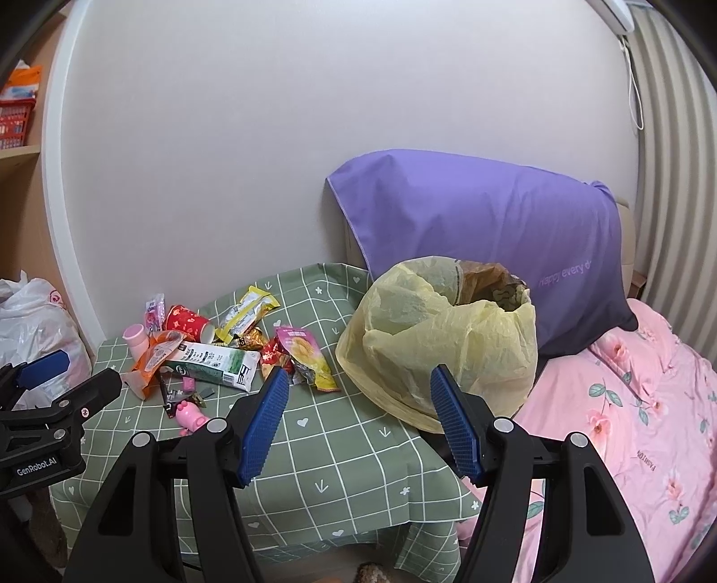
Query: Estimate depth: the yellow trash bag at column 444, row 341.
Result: About 9.9 inches.
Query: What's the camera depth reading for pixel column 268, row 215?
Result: That's 19.3 inches.
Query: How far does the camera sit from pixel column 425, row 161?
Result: Close to 18.8 inches.
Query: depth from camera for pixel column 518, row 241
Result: Roughly 20.0 inches from the viewpoint.
